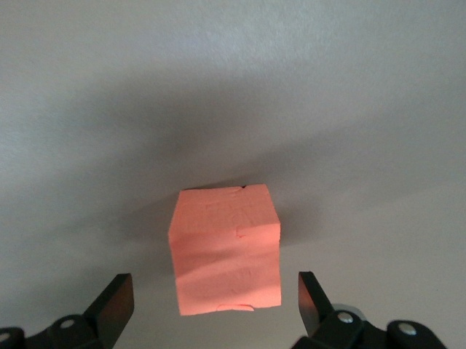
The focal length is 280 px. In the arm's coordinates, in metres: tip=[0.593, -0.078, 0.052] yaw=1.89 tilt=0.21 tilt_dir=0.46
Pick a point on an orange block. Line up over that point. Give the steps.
Orange block: pixel (223, 234)
Spot straight below the gripper: (216, 275)
Gap right in the image ≈ 0.005 m
Gap up in the image ≈ 0.027 m
Image right, in the arm's axes = (cos(yaw), sin(yaw)) = (cos(1.89), sin(1.89)) = (-0.314, 0.949)
Image up, in the arm's axes = (-sin(yaw), cos(yaw)) = (-0.949, -0.314)
Move = gap right × image right + gap up × image up = 0.005 × (-0.314, 0.949) + 0.027 × (-0.949, -0.314) = (-0.027, -0.004) m
Goal = tip + move = (0.593, -0.078) + (-0.027, -0.004) = (0.566, -0.082) m
Length of the move = √((-0.027)² + (-0.004)²) = 0.027 m
Already lined up (within 0.02 m)? 0.027 ≥ 0.02, so no
